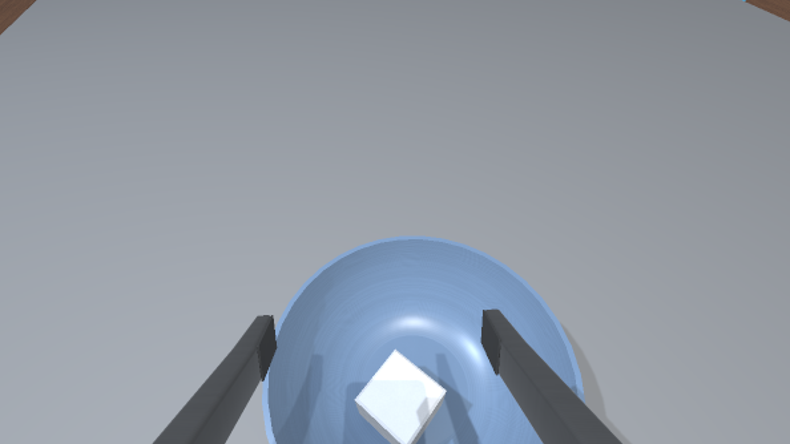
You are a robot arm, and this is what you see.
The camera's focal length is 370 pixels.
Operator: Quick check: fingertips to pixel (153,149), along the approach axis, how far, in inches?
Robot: 12.3 in
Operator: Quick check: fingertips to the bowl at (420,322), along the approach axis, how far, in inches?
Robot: 4.9 in
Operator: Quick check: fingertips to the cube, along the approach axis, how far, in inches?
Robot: 2.2 in
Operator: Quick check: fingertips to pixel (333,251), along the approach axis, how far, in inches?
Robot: 7.3 in
